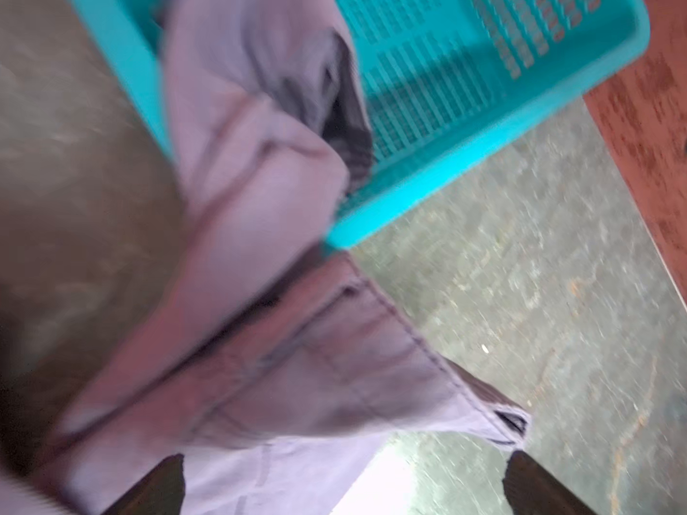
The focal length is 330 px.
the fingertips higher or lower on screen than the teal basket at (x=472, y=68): lower
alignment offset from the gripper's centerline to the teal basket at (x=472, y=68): 13.1 centimetres to the right / 12.4 centimetres up
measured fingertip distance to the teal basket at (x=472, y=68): 36.6 centimetres
